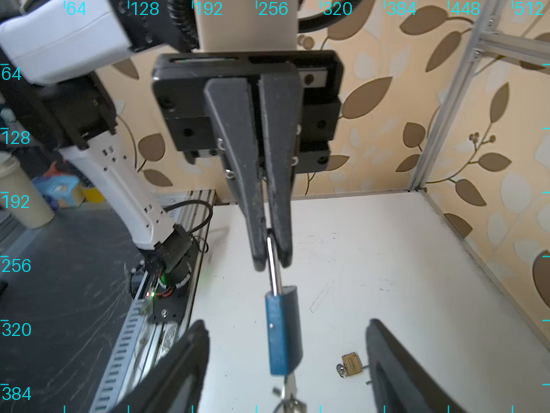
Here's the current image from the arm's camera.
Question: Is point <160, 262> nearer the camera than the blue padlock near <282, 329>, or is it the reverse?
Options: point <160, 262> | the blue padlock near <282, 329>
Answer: the blue padlock near <282, 329>

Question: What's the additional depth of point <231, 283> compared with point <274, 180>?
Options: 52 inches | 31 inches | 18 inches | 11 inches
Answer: 18 inches

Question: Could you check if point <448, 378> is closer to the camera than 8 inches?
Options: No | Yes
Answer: No

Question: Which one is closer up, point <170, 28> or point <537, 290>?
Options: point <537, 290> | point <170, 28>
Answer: point <170, 28>

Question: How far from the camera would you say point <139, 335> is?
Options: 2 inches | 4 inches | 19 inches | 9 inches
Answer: 19 inches

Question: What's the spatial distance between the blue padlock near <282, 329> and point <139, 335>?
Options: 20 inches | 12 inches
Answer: 20 inches

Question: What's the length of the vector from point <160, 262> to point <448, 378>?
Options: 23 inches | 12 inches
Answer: 23 inches

